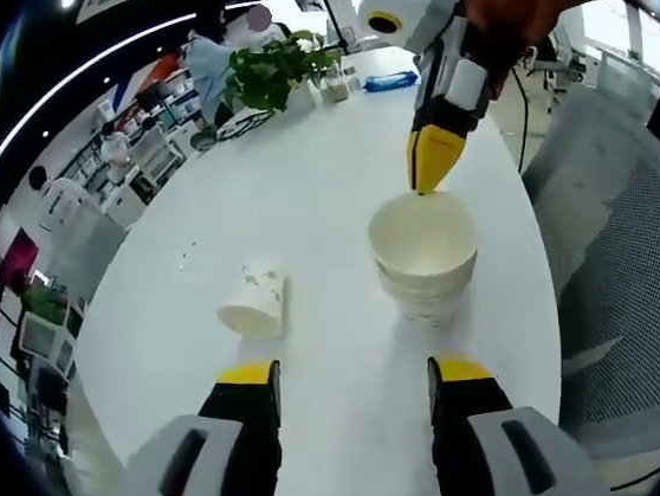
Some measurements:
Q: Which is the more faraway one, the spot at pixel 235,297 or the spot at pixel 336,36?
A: The spot at pixel 336,36.
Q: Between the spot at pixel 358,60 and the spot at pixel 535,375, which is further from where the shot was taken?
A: That's the spot at pixel 358,60.
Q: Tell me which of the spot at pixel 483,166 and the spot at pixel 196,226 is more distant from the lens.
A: Looks like the spot at pixel 196,226.
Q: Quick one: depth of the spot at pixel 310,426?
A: The camera is 201 mm from the spot at pixel 310,426.
